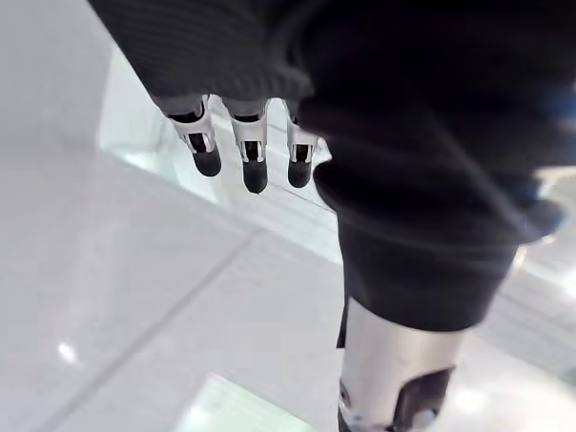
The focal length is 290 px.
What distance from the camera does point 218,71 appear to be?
0.069m

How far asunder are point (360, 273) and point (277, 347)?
2.847ft

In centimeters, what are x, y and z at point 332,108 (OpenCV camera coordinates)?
(0.8, -2.1, 5.6)

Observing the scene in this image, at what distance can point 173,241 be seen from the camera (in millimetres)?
1028

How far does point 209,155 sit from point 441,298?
14.6 centimetres

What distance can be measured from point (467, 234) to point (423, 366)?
4.0cm

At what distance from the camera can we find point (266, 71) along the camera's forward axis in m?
0.067

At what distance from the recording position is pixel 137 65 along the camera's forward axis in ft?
0.264

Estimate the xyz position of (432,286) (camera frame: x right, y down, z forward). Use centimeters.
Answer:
(3.1, 1.5, 6.2)

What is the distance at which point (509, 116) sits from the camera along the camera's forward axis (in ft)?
0.158

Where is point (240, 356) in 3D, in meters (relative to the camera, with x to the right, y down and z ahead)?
(-0.132, 0.390, 0.783)

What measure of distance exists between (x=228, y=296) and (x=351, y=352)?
898mm

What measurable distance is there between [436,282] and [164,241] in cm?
106.3

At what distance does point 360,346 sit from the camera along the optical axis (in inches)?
3.08

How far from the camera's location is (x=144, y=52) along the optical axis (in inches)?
2.74

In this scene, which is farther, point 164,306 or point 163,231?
point 163,231

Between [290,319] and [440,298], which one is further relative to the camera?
[290,319]

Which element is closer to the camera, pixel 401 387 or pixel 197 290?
pixel 401 387

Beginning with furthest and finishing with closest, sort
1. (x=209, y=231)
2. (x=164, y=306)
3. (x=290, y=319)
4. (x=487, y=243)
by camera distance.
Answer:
(x=209, y=231) > (x=290, y=319) > (x=164, y=306) > (x=487, y=243)

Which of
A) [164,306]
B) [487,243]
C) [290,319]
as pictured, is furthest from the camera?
[290,319]

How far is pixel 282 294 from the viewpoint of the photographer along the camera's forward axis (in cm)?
102.1

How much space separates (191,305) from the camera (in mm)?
846
